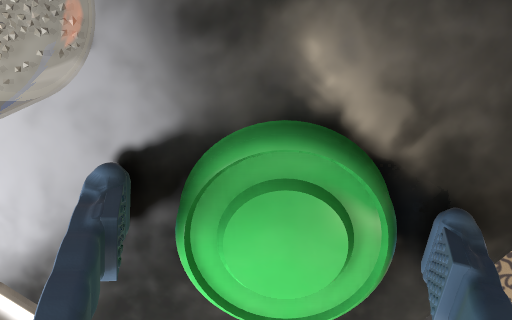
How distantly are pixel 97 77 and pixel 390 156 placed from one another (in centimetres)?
12.1

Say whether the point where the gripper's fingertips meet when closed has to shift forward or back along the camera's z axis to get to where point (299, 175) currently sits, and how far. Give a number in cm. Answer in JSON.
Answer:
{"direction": "back", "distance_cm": 2.1}

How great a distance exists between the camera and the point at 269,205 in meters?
0.15

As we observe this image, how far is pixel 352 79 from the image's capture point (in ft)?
0.52

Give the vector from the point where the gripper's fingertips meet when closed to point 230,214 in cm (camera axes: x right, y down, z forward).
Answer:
(-2.0, -0.4, -1.8)

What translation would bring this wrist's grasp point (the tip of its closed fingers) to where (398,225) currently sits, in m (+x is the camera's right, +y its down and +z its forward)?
(0.052, 0.004, 0.003)

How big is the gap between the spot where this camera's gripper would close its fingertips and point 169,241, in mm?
52

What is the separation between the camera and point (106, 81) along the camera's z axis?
0.530 feet

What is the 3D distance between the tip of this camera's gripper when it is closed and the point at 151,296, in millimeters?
76

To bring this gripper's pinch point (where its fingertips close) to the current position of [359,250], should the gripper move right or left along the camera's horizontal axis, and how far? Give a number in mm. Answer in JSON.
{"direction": "right", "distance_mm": 31}

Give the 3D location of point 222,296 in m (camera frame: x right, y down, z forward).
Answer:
(-0.014, 0.058, 0.174)

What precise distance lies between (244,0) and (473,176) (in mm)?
116

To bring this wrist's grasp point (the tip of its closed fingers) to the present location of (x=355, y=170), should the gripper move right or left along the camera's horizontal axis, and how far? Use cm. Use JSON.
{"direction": "right", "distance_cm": 2.6}

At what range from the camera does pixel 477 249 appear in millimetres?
149

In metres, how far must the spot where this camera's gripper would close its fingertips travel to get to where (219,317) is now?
0.06

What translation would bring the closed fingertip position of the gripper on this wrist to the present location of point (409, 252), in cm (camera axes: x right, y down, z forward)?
(5.9, 1.6, 0.8)

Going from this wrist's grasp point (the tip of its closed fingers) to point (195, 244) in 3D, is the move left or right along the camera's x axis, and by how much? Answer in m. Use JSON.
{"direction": "left", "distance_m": 0.034}

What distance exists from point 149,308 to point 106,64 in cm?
11.6

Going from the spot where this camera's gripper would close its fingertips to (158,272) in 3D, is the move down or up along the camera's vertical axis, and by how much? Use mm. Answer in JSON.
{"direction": "down", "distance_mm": 28}

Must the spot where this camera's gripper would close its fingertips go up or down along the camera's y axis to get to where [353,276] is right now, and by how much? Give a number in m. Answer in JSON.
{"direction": "down", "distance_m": 0.023}
